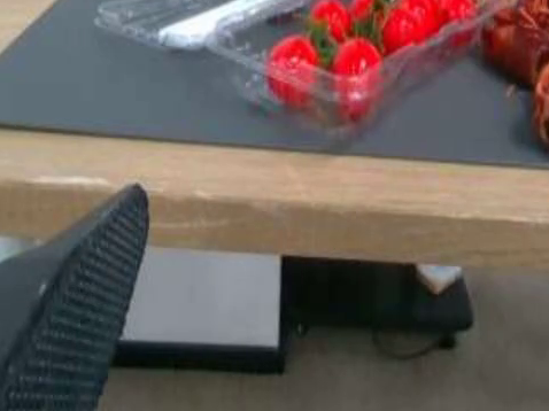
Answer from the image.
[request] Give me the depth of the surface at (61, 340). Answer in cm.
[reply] 9.1
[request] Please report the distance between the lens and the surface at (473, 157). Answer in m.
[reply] 0.255
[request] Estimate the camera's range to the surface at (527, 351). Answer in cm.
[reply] 120.6
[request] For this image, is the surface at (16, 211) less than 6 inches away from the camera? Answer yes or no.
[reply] No
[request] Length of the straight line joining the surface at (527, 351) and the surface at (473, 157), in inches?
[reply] 43.0
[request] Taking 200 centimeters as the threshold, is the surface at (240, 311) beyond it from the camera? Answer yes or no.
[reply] No
